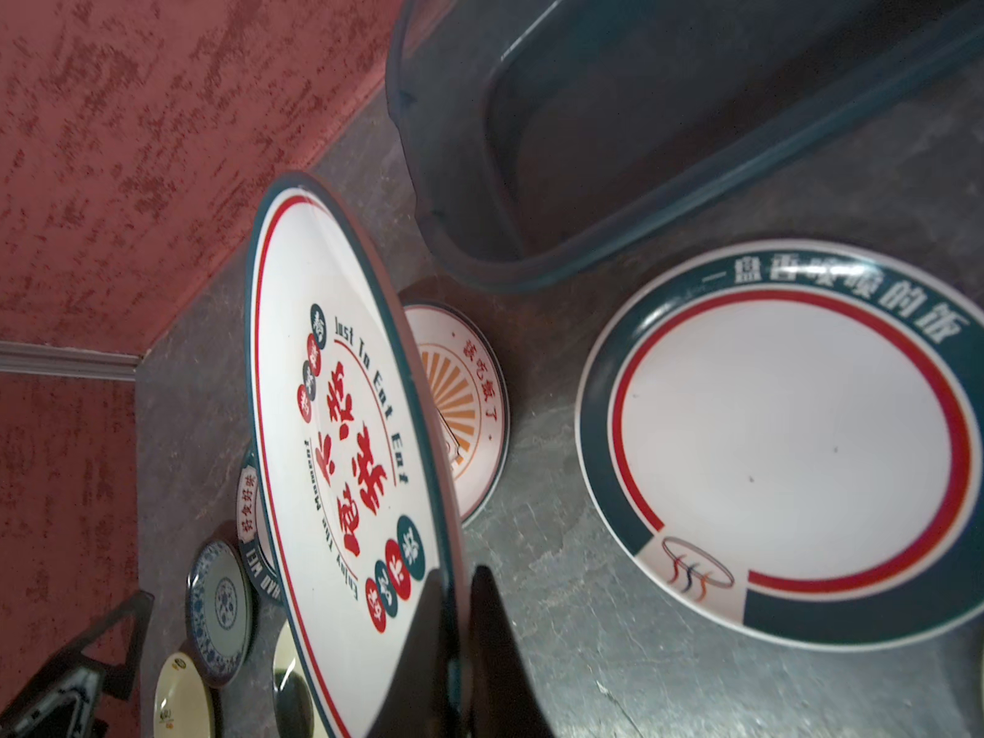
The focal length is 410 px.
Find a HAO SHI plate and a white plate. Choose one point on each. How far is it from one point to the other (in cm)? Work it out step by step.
HAO SHI plate: pixel (810, 424), depth ≈ 20.3 cm
White plate: pixel (465, 377), depth ≈ 32.6 cm
Difference in the image plane ≈ 16.7 cm
Depth difference = 32.6 − 20.3 = 12.3 cm
Straight-line distance = √(difference in the image plane² + depth difference²) = √(16.7² + 12.3²) = 20.7 cm
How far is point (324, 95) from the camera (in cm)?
46.8
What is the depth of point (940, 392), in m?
0.18
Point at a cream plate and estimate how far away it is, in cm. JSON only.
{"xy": [182, 713], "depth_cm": 52.4}
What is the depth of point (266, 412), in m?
0.21
